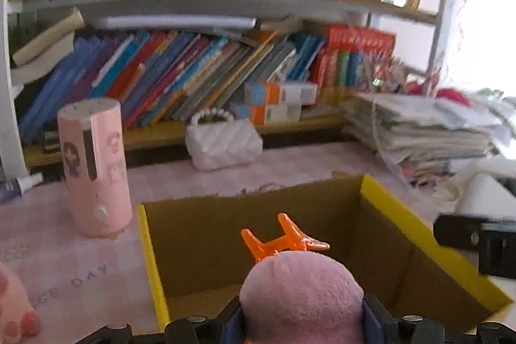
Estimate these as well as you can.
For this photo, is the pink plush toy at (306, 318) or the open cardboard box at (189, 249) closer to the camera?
The pink plush toy.
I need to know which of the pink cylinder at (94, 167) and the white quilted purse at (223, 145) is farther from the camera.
The white quilted purse sits farther back.
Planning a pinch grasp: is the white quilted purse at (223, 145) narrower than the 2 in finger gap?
No.
